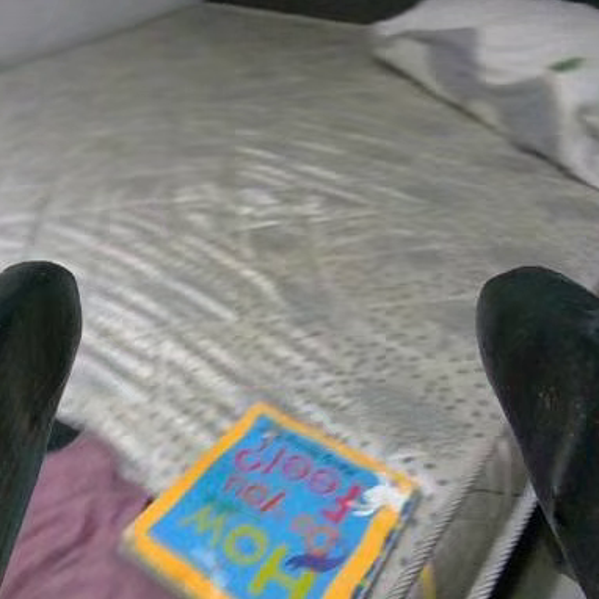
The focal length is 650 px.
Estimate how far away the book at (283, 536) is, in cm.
47.9
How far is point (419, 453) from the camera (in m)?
0.537
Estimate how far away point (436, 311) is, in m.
0.680
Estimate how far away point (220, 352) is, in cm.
64.8
